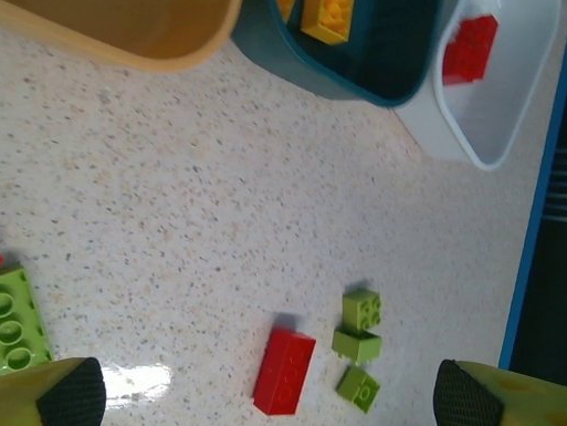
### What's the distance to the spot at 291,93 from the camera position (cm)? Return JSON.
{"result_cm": 33.6}

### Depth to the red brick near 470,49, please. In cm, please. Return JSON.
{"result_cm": 42.2}

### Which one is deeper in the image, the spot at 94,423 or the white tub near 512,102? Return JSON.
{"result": "white tub near 512,102"}

